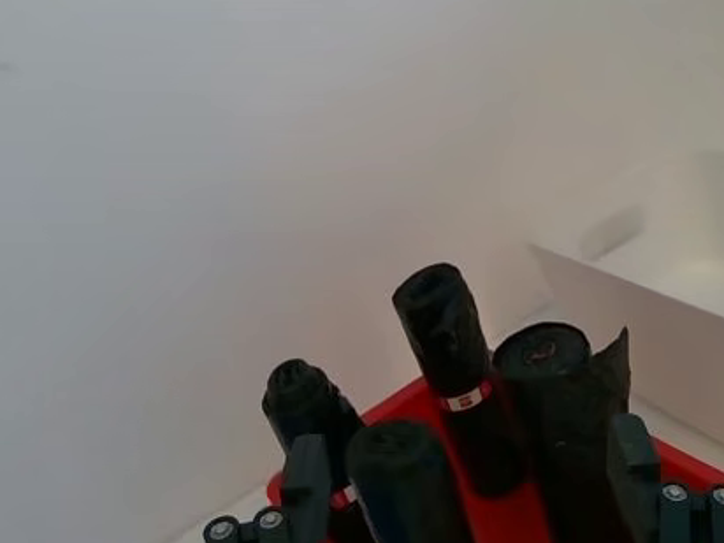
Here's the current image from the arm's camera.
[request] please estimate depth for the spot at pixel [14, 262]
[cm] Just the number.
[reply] 45.2
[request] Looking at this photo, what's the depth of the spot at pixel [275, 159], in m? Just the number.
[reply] 0.506
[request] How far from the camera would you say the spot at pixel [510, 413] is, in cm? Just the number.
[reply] 32.1
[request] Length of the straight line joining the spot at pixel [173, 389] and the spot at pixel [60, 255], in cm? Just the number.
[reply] 12.3
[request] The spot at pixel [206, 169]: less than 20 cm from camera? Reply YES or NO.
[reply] NO
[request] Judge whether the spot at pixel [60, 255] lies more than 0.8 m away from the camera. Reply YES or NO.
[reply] NO
